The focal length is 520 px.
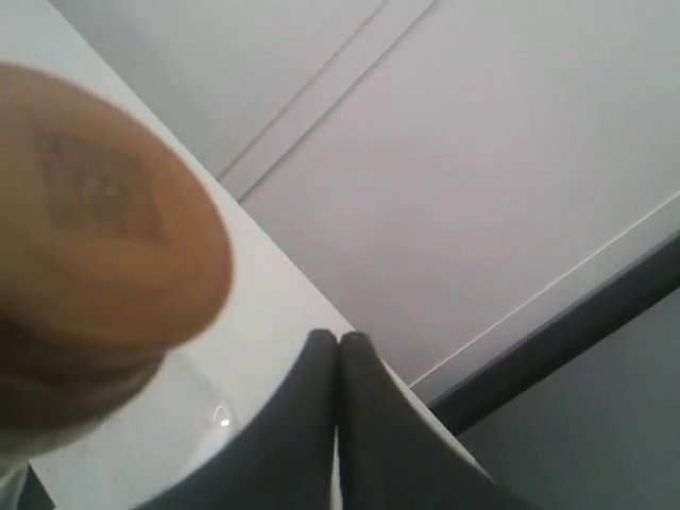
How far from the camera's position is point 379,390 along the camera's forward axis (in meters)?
0.089

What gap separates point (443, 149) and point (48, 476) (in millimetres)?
875

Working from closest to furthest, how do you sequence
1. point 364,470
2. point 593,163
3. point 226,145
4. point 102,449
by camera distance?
point 364,470 → point 102,449 → point 593,163 → point 226,145

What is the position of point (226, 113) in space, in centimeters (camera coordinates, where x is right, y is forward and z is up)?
(-23.4, 109.8, 25.1)

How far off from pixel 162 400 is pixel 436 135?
784 mm

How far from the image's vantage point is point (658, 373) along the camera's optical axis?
878 mm

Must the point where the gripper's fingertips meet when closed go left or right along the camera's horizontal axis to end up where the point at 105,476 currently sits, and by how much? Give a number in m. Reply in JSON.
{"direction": "left", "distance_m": 0.131}

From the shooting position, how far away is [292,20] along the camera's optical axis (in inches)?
40.14

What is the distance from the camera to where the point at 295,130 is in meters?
1.078

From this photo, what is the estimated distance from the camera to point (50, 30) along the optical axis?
0.623 metres

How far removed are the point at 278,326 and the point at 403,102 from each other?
615 millimetres

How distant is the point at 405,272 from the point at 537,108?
0.406 m

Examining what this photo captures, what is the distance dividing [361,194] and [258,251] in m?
0.486

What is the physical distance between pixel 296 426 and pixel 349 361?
0.024m

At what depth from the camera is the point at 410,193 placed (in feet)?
3.472

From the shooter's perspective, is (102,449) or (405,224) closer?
(102,449)

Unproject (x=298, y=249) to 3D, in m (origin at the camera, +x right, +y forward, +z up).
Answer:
(-0.089, 1.147, -0.035)

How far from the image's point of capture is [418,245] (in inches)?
42.63

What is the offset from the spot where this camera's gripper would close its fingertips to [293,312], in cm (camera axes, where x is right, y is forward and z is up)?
(-5.0, 46.9, -5.8)

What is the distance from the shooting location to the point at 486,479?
65 millimetres

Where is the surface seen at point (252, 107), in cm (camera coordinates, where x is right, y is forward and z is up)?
(-17.8, 108.4, 25.9)

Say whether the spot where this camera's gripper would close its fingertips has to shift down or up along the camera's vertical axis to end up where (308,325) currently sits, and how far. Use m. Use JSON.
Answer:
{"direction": "down", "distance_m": 0.073}

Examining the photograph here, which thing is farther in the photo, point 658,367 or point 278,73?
point 278,73

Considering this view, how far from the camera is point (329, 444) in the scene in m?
0.078

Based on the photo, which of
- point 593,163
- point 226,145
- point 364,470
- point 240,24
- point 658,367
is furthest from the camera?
point 226,145

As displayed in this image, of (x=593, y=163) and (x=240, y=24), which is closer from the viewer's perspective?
(x=593, y=163)

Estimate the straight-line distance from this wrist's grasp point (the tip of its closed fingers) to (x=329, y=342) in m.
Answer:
0.014
